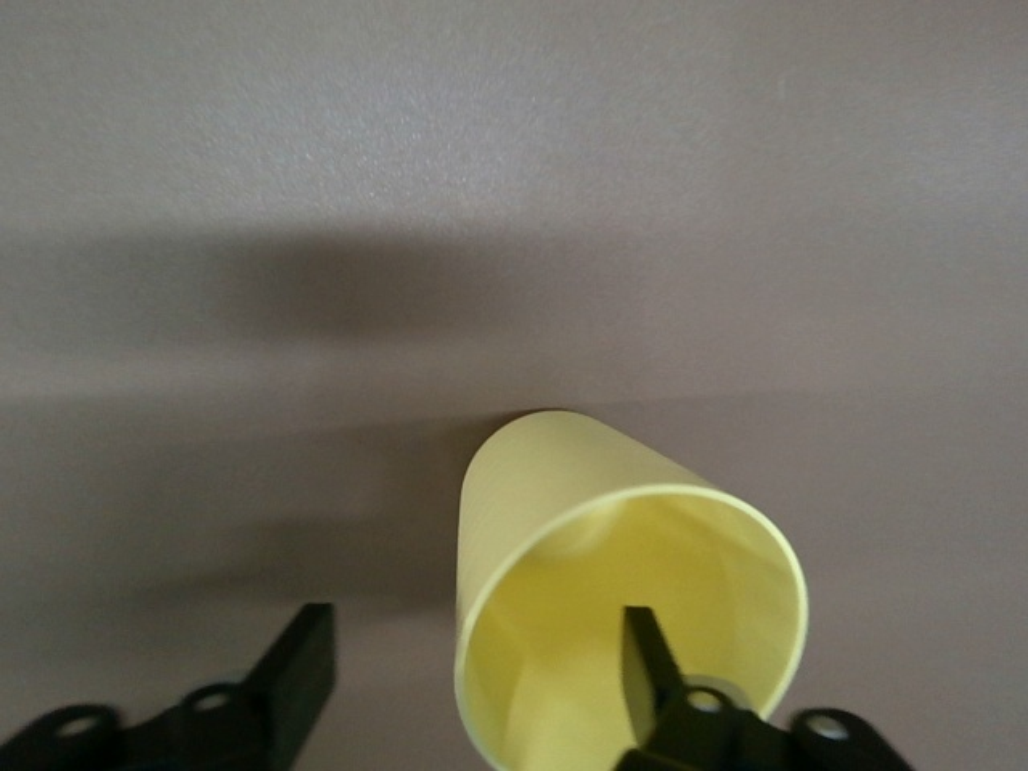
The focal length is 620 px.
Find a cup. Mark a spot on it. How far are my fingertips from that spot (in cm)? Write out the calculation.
Where the fingertips would meet: pixel (479, 627), depth ≈ 16.4 cm
Cup: pixel (546, 530), depth ≈ 12.0 cm
Forward = object depth - fingertip depth = 12.0 - 16.4 = -4.4 cm
Right of the fingertips ≈ 1.6 cm
Down from the fingertips ≈ -3.6 cm
Straight-line distance = √(forward² + right² + down²) = √((-4.4)² + 1.6² + (-3.6)²) = 5.9 cm
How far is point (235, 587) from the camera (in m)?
0.197
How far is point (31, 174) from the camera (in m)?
0.154
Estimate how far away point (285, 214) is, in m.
0.169
